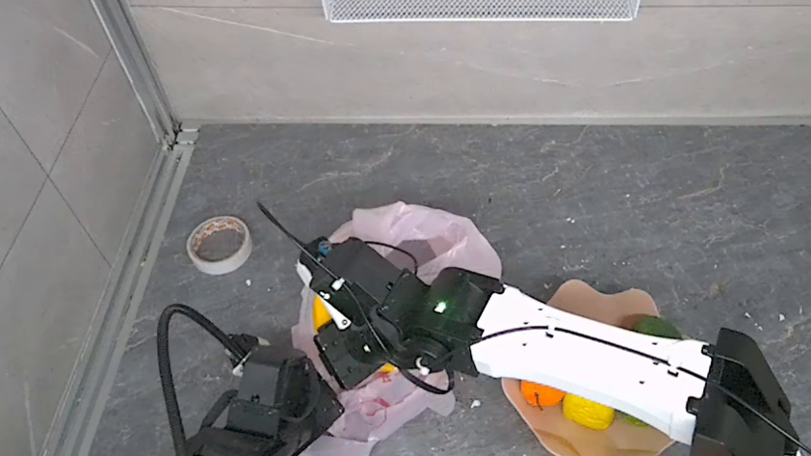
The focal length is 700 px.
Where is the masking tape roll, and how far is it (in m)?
(205, 224), 1.073 m
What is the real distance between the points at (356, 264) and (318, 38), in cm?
63.3
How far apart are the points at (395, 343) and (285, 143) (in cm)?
69.0
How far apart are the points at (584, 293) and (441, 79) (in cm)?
44.9
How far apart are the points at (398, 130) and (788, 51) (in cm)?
66.4
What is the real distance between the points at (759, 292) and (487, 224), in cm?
41.1
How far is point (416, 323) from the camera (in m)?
0.580
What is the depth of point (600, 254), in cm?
106.0
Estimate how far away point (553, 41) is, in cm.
113.8
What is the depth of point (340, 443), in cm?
84.7
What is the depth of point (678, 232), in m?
1.084
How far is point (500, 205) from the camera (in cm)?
111.8
